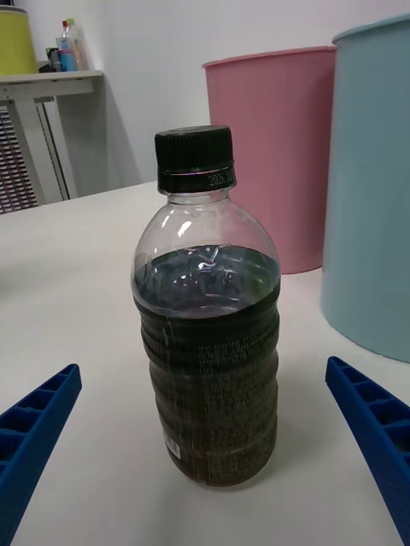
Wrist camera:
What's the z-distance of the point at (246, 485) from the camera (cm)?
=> Its depth is about 18.6 cm.
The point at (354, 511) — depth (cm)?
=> I'd say 17.0 cm.
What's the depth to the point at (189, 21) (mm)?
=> That's 724 mm.
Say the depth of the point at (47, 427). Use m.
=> Depth: 0.107 m.
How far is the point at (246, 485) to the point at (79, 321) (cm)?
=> Looks like 22.9 cm.
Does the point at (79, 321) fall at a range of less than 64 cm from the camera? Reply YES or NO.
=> YES
